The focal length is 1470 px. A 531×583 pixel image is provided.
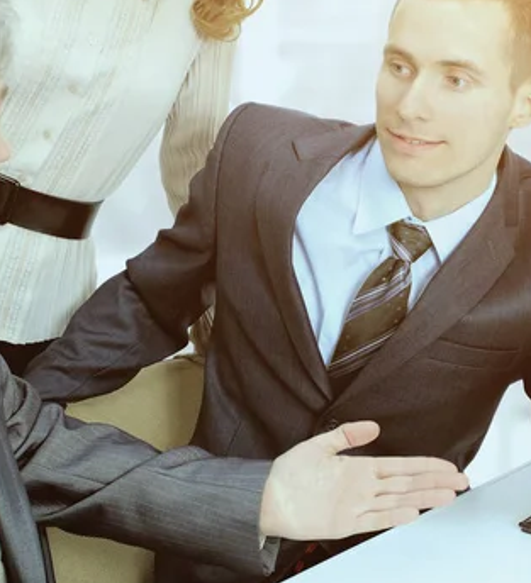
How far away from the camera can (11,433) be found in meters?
1.77

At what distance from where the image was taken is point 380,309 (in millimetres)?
2035

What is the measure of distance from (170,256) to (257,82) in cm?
181

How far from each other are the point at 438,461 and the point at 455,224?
503 millimetres

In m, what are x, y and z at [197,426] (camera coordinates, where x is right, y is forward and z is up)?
(-0.10, 2.12, -0.19)

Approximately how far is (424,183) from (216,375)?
16.5 inches

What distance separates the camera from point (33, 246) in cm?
254

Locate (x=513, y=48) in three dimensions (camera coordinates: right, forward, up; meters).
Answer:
(0.34, 2.00, 0.33)

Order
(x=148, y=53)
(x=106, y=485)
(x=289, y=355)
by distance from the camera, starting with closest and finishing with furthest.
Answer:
(x=106, y=485) → (x=289, y=355) → (x=148, y=53)

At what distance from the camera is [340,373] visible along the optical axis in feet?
6.74

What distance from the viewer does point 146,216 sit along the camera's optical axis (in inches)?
157

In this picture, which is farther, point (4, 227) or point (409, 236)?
point (4, 227)

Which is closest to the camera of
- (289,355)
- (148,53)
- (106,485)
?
(106,485)

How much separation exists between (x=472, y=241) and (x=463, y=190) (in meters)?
0.09

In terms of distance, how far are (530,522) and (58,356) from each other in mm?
743

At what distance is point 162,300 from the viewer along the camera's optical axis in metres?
2.20

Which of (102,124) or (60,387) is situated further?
(102,124)

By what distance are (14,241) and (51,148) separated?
0.18 metres

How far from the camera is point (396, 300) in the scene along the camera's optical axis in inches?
79.8

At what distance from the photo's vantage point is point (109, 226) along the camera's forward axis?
4.01 meters

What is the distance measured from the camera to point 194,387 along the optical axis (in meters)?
2.12

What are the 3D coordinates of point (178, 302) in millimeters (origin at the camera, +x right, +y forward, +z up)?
(-130, 2215, -17)

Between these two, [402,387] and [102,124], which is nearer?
[402,387]
